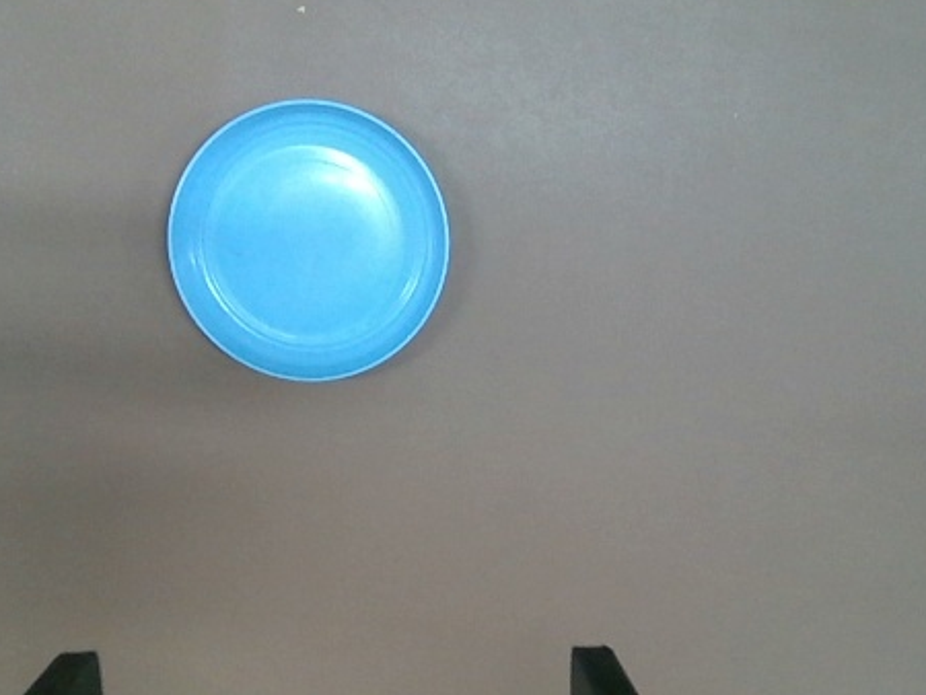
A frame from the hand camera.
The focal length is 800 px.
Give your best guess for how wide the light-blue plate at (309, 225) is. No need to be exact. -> approximately 20 centimeters
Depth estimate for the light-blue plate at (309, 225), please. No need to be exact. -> approximately 57 centimeters
